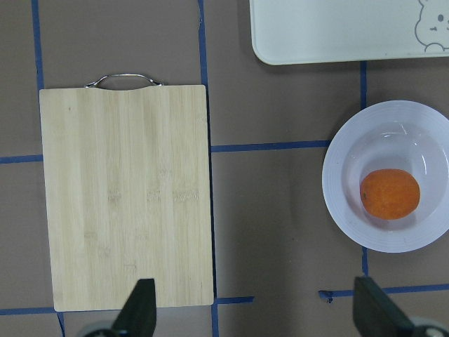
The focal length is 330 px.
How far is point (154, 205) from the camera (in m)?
0.49
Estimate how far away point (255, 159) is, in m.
0.50
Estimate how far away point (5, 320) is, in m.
0.50
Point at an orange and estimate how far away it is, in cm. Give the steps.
Location: (389, 189)
Endpoints: (390, 168), (390, 219)
Size in pixels = 219 - 168 = 51 px
Real size ≈ 7.2 cm
Depth = focal length * real size / size in pixels = 330 * 7.2 / 51 = 46.6 cm
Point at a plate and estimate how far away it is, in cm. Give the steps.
Location: (403, 135)
Endpoints: (385, 102), (385, 251)
Size in pixels = 251 - 102 = 149 px
Real size ≈ 22.0 cm
Depth = focal length * real size / size in pixels = 330 * 22.0 / 149 = 48.7 cm
